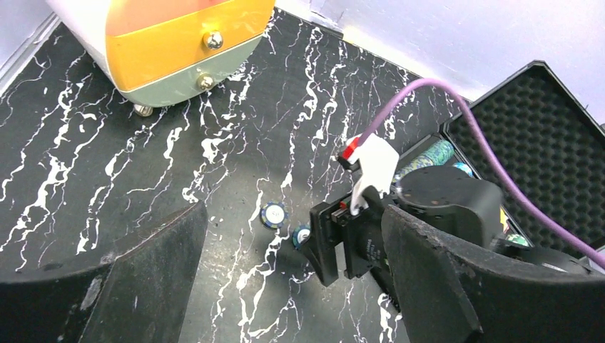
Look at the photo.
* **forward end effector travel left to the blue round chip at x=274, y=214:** 6.2 in.
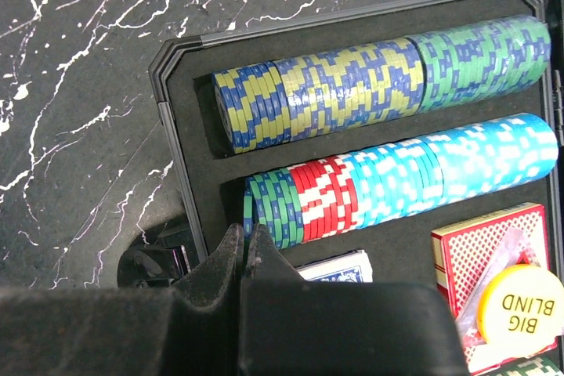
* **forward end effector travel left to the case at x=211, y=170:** 1.3 in.
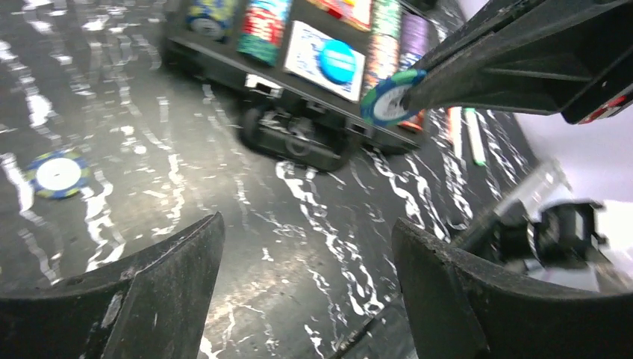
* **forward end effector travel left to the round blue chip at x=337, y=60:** 9.6 in.
